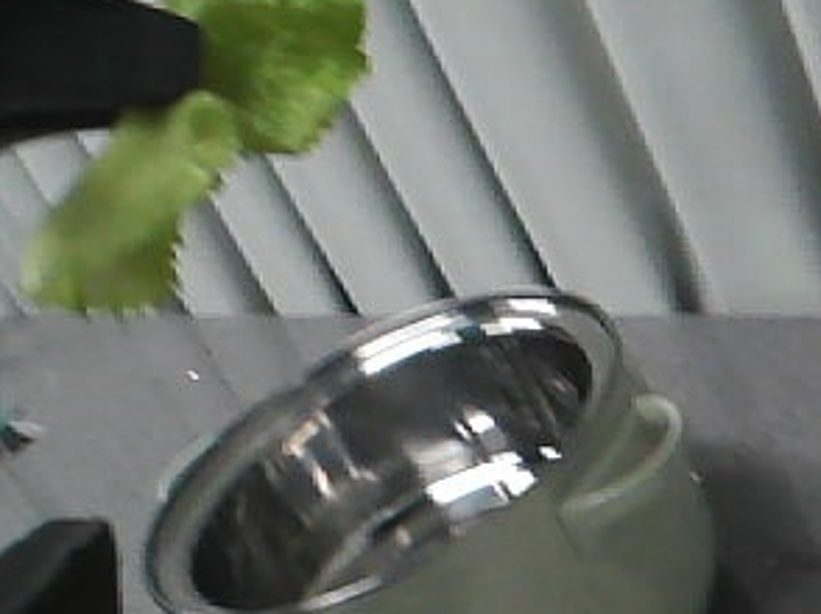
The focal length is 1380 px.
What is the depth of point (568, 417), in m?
0.692
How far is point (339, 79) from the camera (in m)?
0.387
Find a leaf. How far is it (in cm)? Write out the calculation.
Pixel: (104, 246)
Edge pixels: (72, 308), (219, 98)
Size in pixels = √((219 - 72)² + (308 - 98)²) = 256 px
True size ≈ 6.8 cm
Depth = focal length · true size / size in pixels = 1380 · 6.8 / 256 = 36.7 cm
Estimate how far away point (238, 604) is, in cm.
65.0
